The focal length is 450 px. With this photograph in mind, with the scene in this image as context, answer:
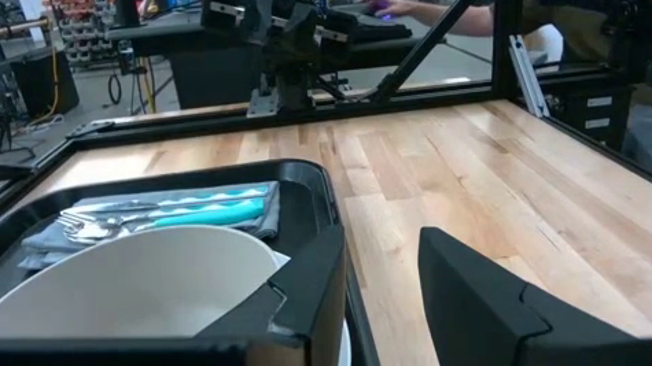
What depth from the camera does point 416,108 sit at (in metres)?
0.723

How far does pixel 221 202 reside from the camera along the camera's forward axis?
472 millimetres

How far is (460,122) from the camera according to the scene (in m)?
0.655

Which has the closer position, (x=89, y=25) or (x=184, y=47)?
(x=184, y=47)

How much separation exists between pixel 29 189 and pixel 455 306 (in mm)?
642

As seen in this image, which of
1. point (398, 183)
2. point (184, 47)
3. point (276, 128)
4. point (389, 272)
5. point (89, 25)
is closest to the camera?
point (389, 272)

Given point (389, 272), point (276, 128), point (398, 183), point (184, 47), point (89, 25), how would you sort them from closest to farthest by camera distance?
point (389, 272) < point (398, 183) < point (276, 128) < point (184, 47) < point (89, 25)

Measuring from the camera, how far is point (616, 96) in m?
0.772

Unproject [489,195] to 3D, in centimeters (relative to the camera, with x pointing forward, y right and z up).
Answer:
(47.1, 17.5, -1.3)

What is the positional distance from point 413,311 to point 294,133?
394 mm

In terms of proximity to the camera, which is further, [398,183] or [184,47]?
[184,47]

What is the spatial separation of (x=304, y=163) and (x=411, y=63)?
32.6cm

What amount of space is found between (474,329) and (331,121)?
0.652 meters

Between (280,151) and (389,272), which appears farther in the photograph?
(280,151)

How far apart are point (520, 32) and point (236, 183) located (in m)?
0.528

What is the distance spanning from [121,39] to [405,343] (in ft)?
2.942

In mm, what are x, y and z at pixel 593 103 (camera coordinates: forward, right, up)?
(774, 482, 143)

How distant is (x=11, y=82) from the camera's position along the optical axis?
3.162 m

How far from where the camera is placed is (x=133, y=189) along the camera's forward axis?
540mm

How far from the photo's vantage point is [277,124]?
718 mm

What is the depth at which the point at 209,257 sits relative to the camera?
1.138 ft

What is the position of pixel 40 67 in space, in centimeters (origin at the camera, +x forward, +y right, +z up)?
(329.9, -210.3, 85.2)

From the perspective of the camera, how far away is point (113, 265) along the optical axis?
338 mm
